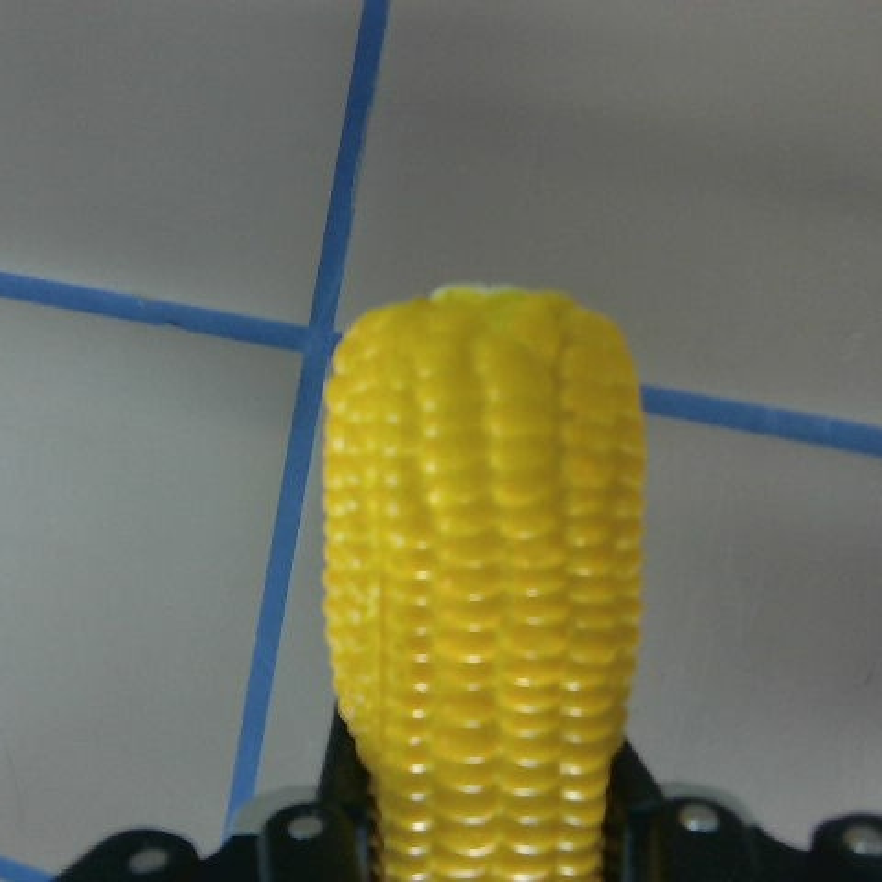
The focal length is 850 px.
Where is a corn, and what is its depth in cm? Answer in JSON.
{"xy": [484, 451], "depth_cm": 12.2}
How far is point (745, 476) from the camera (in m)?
0.293
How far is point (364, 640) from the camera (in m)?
0.128
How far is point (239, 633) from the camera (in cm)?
32.9
